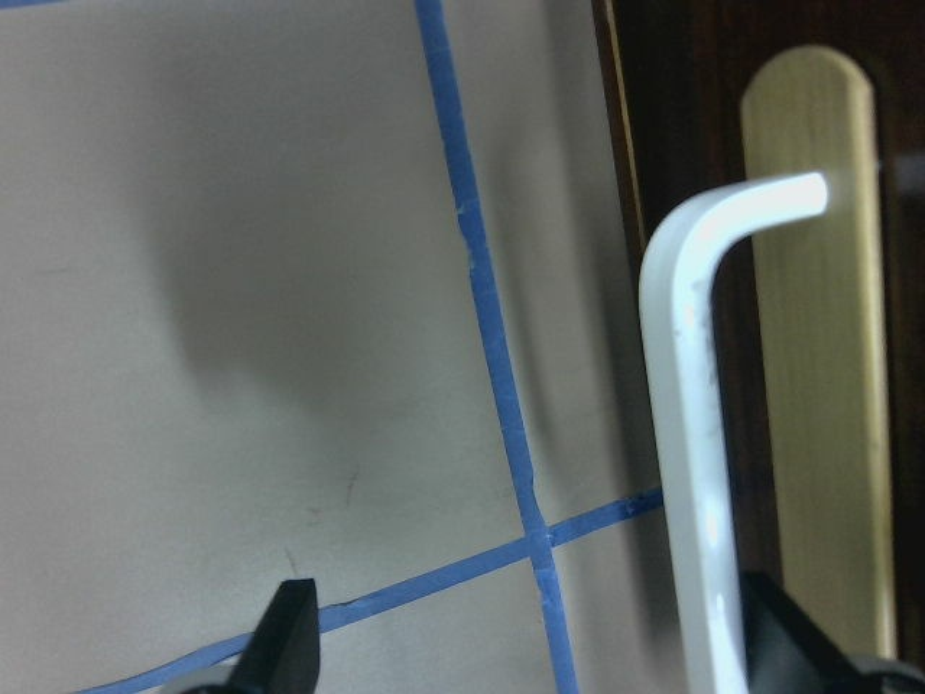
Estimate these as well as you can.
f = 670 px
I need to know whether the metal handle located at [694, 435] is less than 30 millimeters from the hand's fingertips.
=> no
